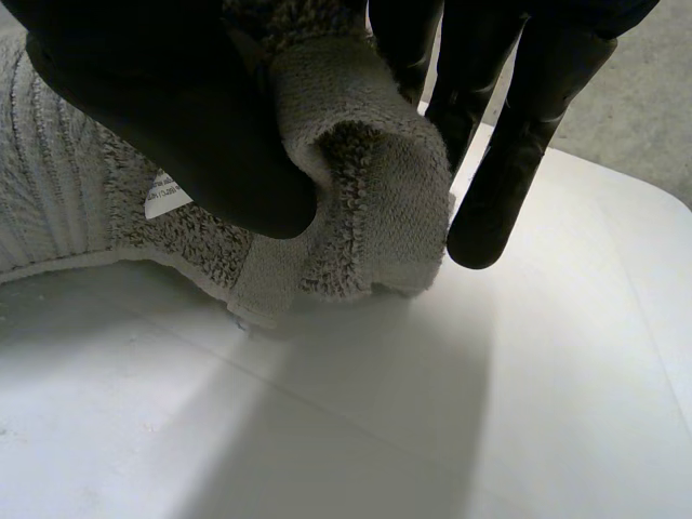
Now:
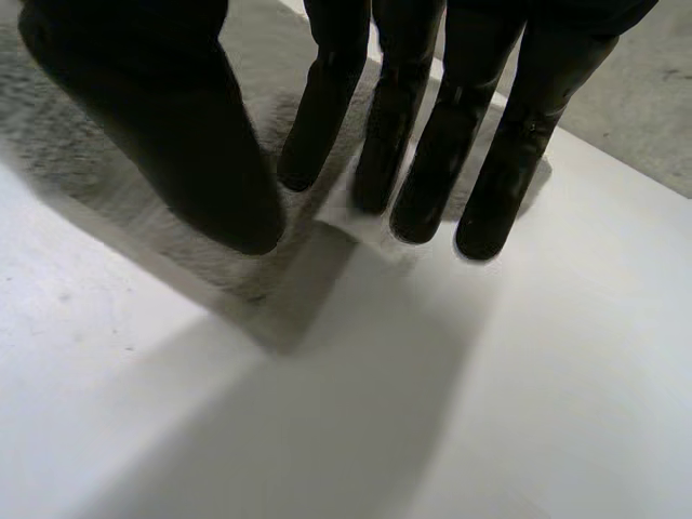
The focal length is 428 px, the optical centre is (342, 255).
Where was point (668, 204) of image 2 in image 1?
[561, 165]
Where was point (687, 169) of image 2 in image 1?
[570, 130]
